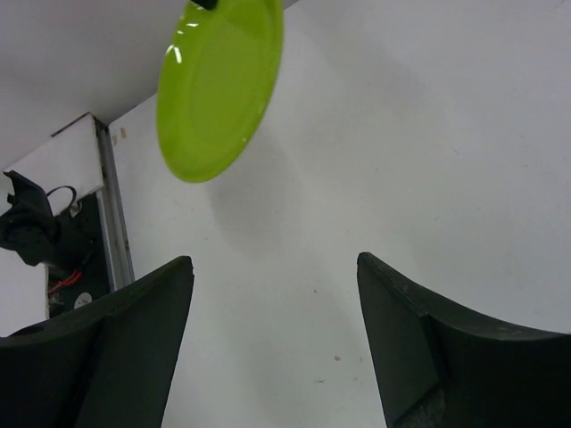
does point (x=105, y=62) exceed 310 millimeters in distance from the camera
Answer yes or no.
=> Yes.
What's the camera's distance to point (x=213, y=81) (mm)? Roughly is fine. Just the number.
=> 269
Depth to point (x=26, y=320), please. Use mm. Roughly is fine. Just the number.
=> 504
